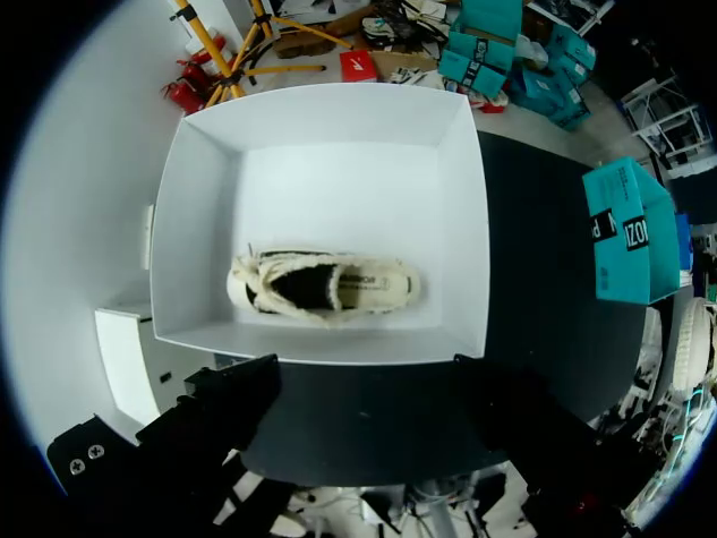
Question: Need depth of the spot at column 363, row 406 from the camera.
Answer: 33.8 cm

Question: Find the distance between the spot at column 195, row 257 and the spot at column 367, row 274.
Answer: 25.8 cm

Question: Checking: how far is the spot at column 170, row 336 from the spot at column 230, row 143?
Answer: 30.6 cm

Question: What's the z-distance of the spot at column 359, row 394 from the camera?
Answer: 33.9 cm

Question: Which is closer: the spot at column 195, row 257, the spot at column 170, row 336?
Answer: The spot at column 170, row 336

